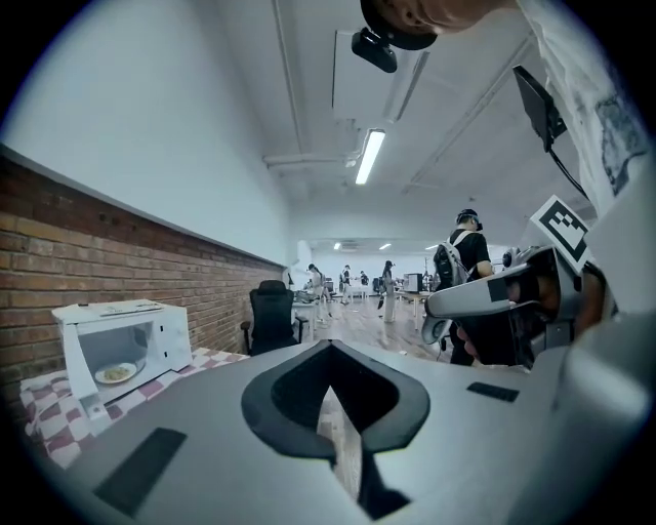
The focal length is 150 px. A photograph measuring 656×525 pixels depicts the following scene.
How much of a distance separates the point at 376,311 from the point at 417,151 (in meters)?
4.192

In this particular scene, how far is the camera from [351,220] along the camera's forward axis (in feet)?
11.038

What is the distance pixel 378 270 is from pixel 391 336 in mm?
2280

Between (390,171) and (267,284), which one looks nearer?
(267,284)

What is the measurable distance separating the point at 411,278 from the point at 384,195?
2050 millimetres

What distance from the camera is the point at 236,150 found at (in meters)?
1.144

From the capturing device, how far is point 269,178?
6.812 ft

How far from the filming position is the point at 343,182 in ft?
9.537

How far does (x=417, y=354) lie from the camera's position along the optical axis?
2020mm

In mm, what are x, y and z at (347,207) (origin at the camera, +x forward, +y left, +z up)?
(3366, -444, 1262)

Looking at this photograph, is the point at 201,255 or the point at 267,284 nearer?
the point at 201,255

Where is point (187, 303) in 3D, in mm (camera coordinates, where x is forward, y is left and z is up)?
(859, 1003, -282)

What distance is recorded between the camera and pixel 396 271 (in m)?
4.543

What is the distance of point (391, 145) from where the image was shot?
78.74 inches

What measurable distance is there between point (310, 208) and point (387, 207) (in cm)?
178.9

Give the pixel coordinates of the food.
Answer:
(116, 374)

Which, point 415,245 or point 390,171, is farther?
point 415,245

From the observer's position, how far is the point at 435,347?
7.086 ft
